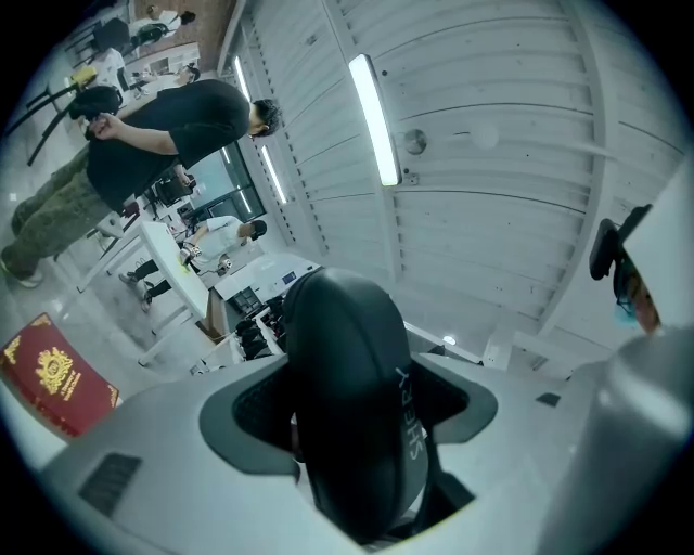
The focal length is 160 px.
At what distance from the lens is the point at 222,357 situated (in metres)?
1.588

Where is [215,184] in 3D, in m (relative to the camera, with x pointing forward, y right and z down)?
(3.170, -3.487, -2.331)

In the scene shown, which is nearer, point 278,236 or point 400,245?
point 400,245

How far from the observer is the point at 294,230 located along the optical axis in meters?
4.421

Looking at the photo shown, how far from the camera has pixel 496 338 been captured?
1.251 metres

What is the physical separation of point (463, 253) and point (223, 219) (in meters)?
2.545

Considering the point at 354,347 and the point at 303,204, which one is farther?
the point at 303,204

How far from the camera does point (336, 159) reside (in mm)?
2002

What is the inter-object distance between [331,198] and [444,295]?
2.300m

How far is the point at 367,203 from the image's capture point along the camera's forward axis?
213.0 cm

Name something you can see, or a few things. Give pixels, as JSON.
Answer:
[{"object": "white panelled ceiling", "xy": [509, 184]}]

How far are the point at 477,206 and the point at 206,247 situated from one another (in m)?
2.630

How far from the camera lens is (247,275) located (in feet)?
13.161

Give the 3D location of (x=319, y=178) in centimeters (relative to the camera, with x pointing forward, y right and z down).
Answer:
(247.0, -53.1, -162.0)

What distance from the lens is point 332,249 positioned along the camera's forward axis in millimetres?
3551

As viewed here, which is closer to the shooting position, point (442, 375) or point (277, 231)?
point (442, 375)

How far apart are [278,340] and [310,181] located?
263.8cm

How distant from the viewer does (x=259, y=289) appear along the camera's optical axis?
4424mm
